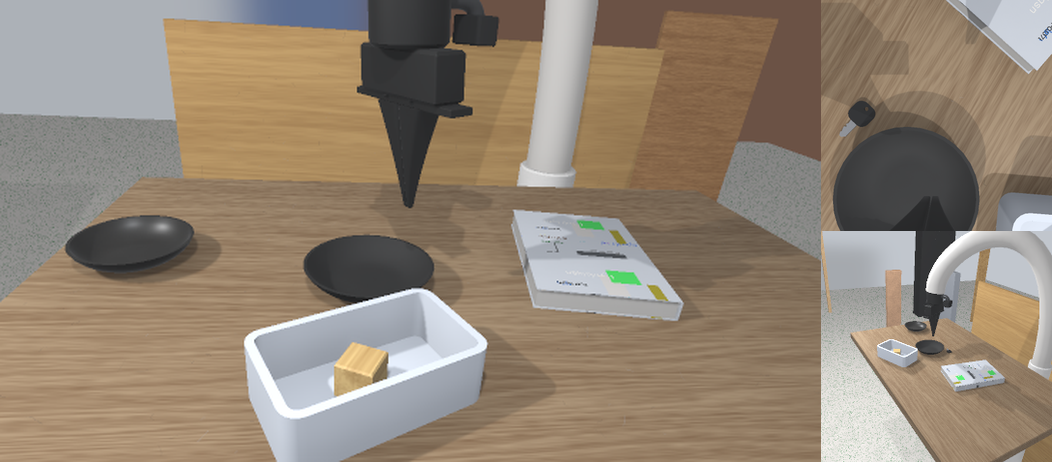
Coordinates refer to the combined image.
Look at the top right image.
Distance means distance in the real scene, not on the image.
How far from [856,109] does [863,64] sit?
0.142 feet

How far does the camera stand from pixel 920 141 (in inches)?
8.25

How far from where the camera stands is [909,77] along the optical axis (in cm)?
22.1

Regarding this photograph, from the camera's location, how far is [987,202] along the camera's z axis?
223mm

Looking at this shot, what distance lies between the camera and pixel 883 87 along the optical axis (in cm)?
22.2

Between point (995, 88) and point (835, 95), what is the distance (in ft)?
0.495

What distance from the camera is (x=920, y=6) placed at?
219 millimetres

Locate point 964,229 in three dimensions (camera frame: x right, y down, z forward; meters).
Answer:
(0.025, 0.100, 0.202)

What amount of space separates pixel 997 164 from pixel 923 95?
99 millimetres

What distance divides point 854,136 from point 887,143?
0.120 feet

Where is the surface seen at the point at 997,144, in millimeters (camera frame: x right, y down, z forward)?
(60, 28, 221)

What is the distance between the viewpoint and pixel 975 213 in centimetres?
19.8

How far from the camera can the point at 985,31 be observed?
0.703 feet

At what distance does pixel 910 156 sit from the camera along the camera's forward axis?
0.219m
